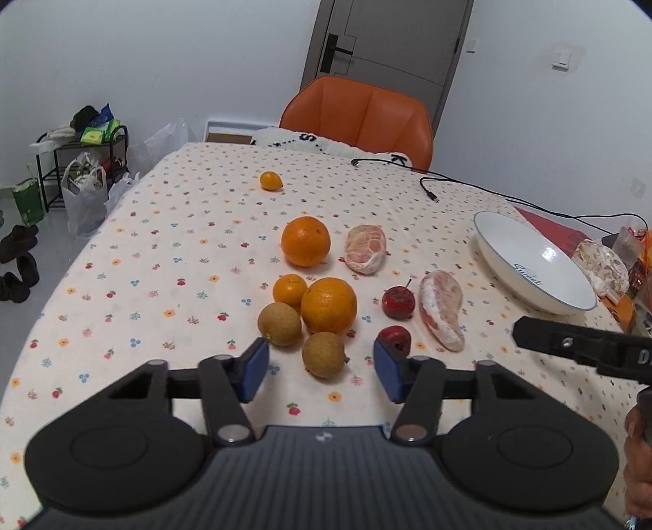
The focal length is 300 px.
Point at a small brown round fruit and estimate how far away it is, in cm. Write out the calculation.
Position in the image: (279, 323)
Edges: (263, 308), (295, 340)
Span in pixels = √((295 - 263)² + (340 - 308)²) = 45 px
Physical span ≈ 2.7 cm
Distance = focal length × physical span / span in pixels = 300 × 2.7 / 45 = 18.0 cm
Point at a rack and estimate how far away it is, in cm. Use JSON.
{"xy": [121, 135], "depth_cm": 131.9}
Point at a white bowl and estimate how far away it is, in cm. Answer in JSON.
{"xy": [526, 262], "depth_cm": 36.5}
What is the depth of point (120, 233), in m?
0.24
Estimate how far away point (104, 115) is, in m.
1.21
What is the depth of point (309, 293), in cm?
18.8
